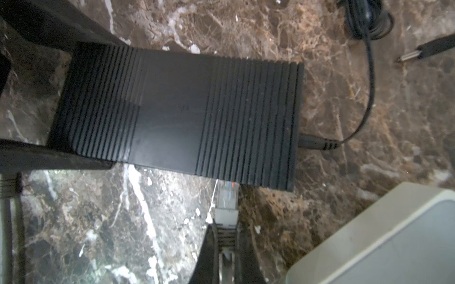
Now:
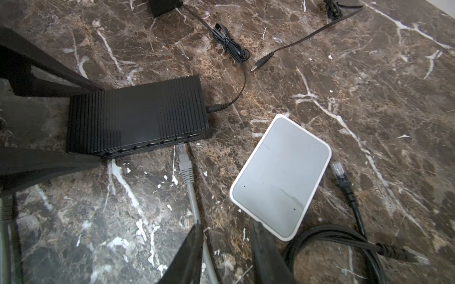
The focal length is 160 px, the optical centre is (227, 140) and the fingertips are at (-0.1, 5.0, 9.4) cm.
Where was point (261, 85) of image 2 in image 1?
[409, 97]
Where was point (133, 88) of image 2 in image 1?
[176, 55]
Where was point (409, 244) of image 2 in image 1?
out of view
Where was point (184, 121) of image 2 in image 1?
[248, 157]
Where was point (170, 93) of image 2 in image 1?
[236, 88]
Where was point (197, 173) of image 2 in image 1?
[244, 223]
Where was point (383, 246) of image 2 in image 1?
out of view
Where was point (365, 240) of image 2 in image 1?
out of view
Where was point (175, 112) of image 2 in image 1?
[235, 131]
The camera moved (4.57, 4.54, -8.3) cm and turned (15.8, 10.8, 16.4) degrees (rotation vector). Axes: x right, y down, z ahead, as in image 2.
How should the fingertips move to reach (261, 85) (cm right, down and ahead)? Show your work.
Match in image 1: (409, 97)
Lens distortion: small
With the camera's turn undone = (409, 97) rotated by (-15.8, -10.8, -16.4) degrees = (334, 109)
Disparity in x = 334 - 261 = 73 px
Pixels from centre = 334 - 227 = 107 px
Depth = (focal length × move right - pixels from centre × move ahead) / disparity = (160 × 4.57 - 107 × (-8.3)) / 73 = (731.2 - (-888.1)) / 73 = 1619.3 / 73 = 22.2 cm
Right of the camera ≈ 4.7 cm
Down from the camera ≈ -7.1 cm
Offset = (right, down, depth) - fingertips = (4.7, -7.1, 22.2) - (-0.1, 5.0, 9.4) = (4.8, -12.1, 12.8) cm
Would the fingertips close on that exact spot? no
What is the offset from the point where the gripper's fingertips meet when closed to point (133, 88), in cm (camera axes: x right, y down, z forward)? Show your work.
Match in image 1: (176, 55)
Lens distortion: small
With the camera's turn undone = (176, 55) rotated by (-15.8, -10.8, -16.4) degrees = (130, 121)
Disparity in y = 121 - 88 = 33 px
Pixels from centre = 121 - 140 = -19 px
Depth = (focal length × move down - pixels from centre × move ahead) / disparity = (160 × 4.54 - (-19) × (-8.3)) / 33 = (726.4 - 157.7) / 33 = 568.7 / 33 = 17.2 cm
Right of the camera ≈ -10.1 cm
Down from the camera ≈ -5.3 cm
Offset = (right, down, depth) - fingertips = (-10.1, -5.3, 17.2) - (-0.1, 5.0, 9.4) = (-10.0, -10.3, 7.8) cm
Would the fingertips close on that exact spot? no
